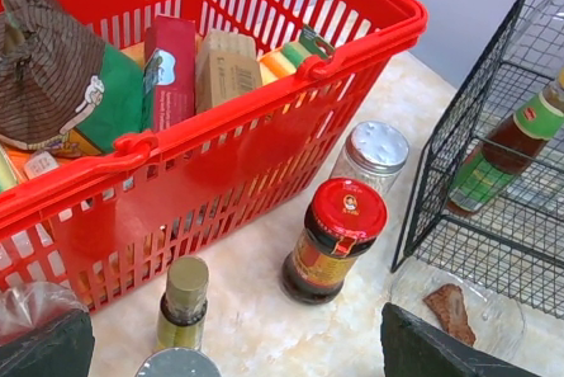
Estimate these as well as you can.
**Question:** Someone behind the camera is looking at the red-lidded jar. Which way should they turn their head to see the small bottle located at x=183, y=305, left or right? Return JSON.
**Answer:** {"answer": "left"}

**Question:** Coming at the red-lidded jar from the side opposite the gripper: is that from the right or left in the image? Return JSON.
**Answer:** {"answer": "right"}

**Question:** If a tag for the gripper must sit beside it facing away from the sauce bottle located at x=516, y=141, should it go on the gripper's left or right side? Return JSON.
**Answer:** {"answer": "left"}

**Question:** Panning a tight window horizontally from the small bottle located at x=183, y=305 toward the sauce bottle located at x=516, y=141: is that a pan to the left or right? Return JSON.
**Answer:** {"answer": "right"}

**Question:** If the image is covered over from the bottom upward, is the sauce bottle located at x=516, y=141 hidden before the red-lidded jar? Return JSON.
**Answer:** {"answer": "no"}

